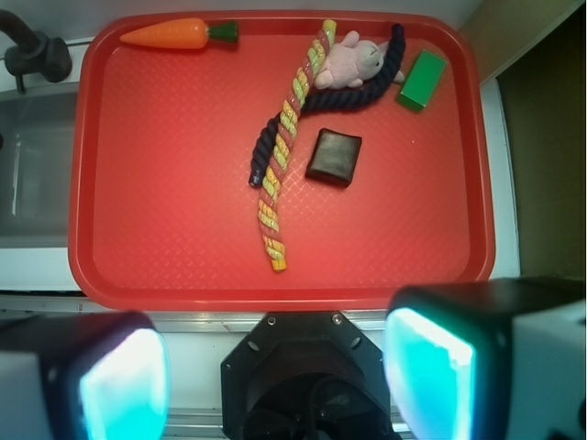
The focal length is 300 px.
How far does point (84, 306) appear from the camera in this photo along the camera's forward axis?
308mm

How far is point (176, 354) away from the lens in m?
0.305

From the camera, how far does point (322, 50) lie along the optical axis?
0.298 meters

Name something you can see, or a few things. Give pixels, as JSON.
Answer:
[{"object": "block", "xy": [421, 80]}]
